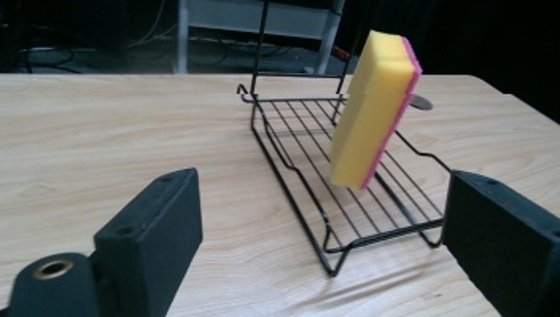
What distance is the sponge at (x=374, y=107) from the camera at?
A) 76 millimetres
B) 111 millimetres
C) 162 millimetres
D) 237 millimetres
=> D
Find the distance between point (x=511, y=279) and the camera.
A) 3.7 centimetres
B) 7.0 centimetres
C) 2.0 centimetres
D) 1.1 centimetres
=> B
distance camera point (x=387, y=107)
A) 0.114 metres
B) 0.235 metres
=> B
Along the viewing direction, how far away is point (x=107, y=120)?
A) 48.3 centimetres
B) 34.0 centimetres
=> B
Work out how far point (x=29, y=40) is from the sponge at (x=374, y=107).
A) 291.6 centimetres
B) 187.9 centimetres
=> B
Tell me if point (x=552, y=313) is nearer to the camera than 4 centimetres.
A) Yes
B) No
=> B
